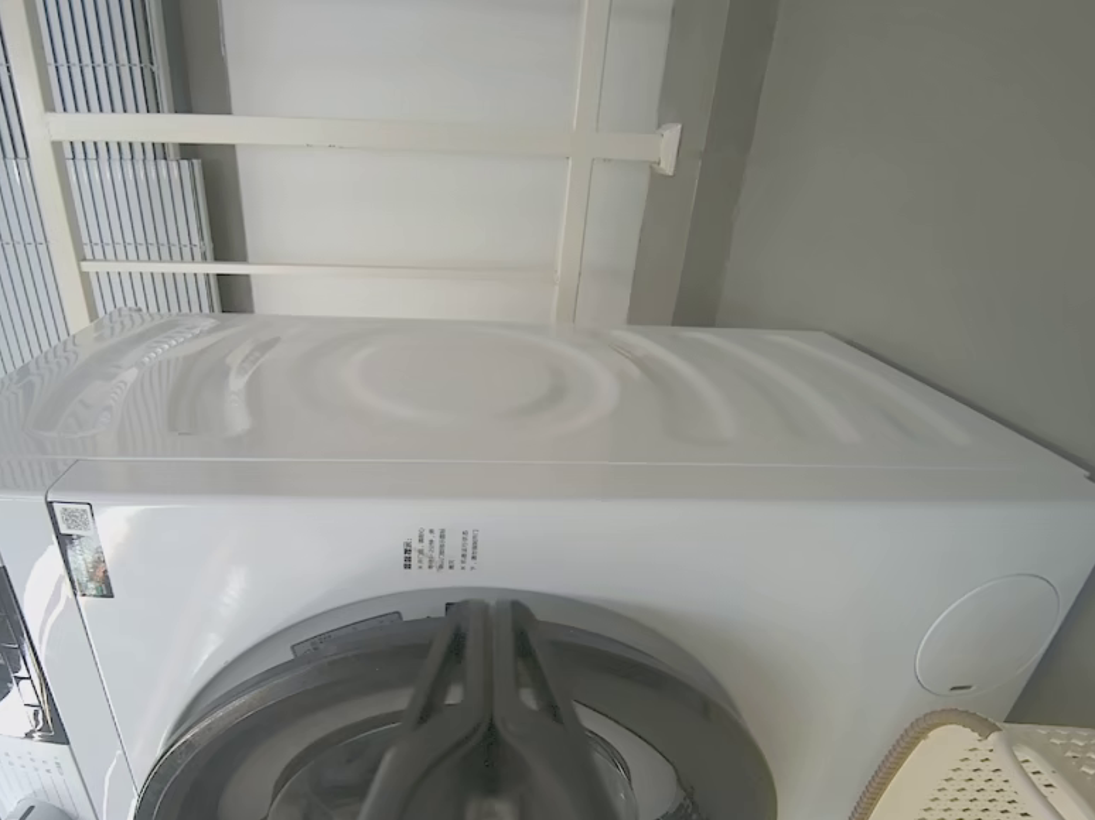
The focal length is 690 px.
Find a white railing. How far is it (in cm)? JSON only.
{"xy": [582, 144], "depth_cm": 96.2}
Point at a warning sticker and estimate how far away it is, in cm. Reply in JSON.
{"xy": [72, 516], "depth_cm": 39.2}
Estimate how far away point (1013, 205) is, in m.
0.514
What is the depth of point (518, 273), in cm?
106.4
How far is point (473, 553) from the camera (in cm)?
40.7
